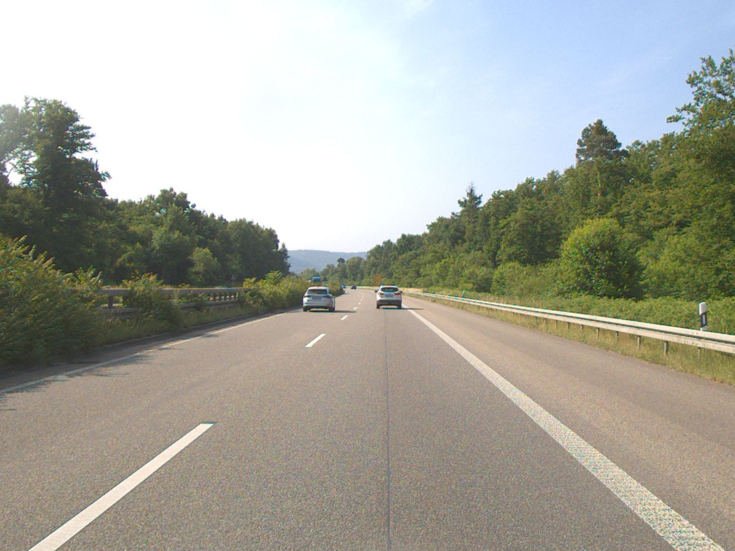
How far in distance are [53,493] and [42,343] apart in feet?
33.0

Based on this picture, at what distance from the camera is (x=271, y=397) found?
1172cm

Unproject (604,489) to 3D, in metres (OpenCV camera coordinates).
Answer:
(1.85, 1.59, 6.47)

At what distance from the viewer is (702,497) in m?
6.24

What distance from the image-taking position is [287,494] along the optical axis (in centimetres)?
613

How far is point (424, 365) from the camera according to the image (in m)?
16.7

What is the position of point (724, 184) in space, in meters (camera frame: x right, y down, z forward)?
(17.87, -4.36, 41.23)

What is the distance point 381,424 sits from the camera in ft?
31.2

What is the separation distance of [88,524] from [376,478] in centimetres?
226

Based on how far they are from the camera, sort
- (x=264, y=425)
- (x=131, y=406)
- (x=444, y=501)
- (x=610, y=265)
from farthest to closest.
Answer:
(x=610, y=265) → (x=131, y=406) → (x=264, y=425) → (x=444, y=501)

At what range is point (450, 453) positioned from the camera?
26.0 ft

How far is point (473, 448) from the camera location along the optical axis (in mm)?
8013

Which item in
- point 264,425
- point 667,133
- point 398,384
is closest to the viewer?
point 264,425

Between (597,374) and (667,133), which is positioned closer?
(597,374)

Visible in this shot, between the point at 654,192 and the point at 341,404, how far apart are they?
70025mm

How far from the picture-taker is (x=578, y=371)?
51.8ft

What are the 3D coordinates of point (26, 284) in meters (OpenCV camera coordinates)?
(-6.85, 0.17, 17.27)

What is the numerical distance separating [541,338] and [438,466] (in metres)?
19.2

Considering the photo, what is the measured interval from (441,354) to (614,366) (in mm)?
4078

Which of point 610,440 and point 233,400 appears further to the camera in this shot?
point 233,400

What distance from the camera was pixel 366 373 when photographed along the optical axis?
15.1 meters

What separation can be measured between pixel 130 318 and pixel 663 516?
805 inches

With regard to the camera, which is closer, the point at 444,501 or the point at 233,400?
the point at 444,501
